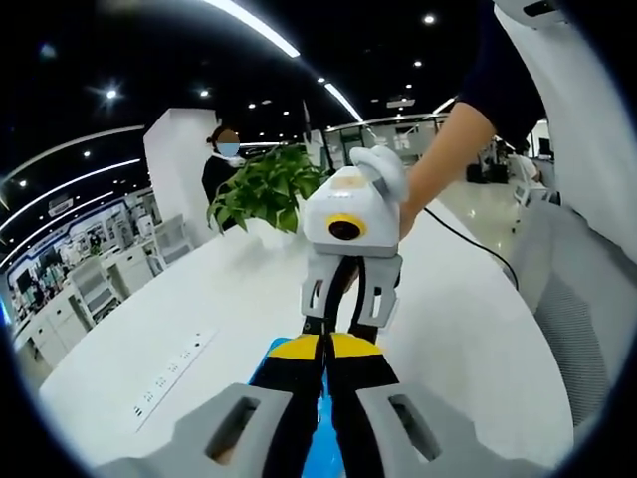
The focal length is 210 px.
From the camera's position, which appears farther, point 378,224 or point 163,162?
point 163,162

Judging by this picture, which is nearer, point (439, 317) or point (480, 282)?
point (439, 317)

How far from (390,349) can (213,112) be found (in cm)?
420.8

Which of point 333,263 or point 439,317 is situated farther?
point 439,317

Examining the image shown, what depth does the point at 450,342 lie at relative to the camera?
0.225 meters

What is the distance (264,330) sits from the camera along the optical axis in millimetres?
338

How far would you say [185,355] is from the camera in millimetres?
286

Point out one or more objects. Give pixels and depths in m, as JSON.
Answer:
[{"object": "potted plant", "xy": [264, 189], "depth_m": 0.572}]

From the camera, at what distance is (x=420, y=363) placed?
0.694 feet

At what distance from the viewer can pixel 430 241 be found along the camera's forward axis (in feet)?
1.659

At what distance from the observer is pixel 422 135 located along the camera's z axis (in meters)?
4.802

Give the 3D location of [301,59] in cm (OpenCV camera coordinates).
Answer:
(-35.0, -287.9, 242.2)

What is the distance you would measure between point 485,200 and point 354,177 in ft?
14.443

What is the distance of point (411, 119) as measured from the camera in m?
4.716

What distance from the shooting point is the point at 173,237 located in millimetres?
2079

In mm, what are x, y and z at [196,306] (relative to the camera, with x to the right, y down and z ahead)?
(-323, 169, 448)

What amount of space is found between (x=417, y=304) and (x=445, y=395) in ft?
0.574
